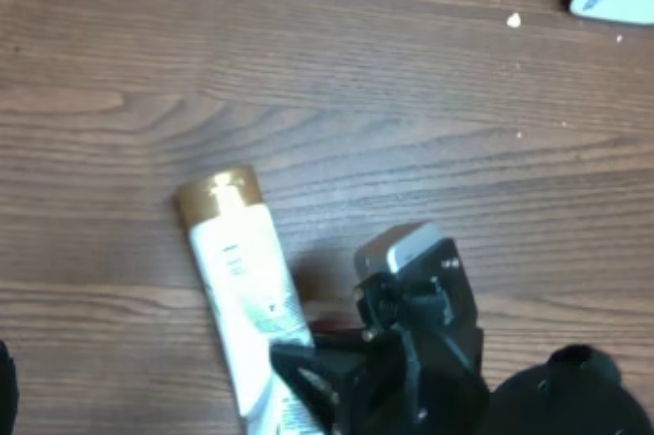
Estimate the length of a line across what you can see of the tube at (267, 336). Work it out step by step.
Real size ≈ 5.1 cm
Edges: (223, 349), (307, 326)
Apparent size = √((307 − 223)² + (349 − 326)²) = 87 px
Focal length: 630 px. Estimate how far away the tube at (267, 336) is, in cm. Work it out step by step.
Depth = focal length × real size ÷ apparent size = 630 × 5.1 ÷ 87 = 36.9 cm
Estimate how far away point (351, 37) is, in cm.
44.8
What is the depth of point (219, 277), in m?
0.359
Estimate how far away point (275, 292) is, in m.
0.359
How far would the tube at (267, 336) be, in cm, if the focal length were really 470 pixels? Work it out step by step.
Depth = focal length × real size ÷ apparent size = 470 × 5.1 ÷ 87 = 27.6 cm
